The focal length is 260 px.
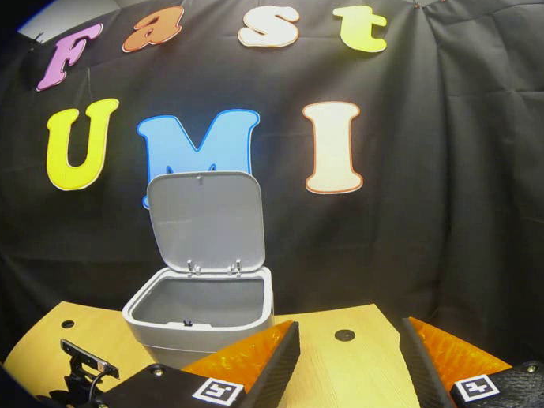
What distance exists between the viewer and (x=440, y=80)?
645 millimetres

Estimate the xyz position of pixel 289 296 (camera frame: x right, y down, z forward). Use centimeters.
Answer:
(4.0, 32.2, 73.8)

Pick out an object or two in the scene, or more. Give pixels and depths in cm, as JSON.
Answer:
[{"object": "open garbage bin", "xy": [197, 309], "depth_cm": 46.1}, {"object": "raised lid", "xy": [206, 221], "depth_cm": 43.5}]

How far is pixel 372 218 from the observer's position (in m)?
0.72

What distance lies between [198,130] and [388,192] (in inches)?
23.67

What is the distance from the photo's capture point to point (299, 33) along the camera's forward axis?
64.5 centimetres

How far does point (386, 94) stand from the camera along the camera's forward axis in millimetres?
678

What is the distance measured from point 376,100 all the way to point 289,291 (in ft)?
2.39

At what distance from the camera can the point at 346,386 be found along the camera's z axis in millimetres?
393

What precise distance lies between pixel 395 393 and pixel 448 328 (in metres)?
0.47

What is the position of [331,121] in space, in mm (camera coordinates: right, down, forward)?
(158, -271, 682)

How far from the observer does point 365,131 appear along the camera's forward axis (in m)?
0.69

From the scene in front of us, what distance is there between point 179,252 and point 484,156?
82.6 cm

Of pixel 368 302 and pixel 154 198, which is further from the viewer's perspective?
pixel 368 302

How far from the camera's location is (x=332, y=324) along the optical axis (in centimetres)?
65.3

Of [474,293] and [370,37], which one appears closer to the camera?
[474,293]

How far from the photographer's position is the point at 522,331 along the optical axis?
35.8 cm

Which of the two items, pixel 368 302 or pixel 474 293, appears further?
pixel 368 302
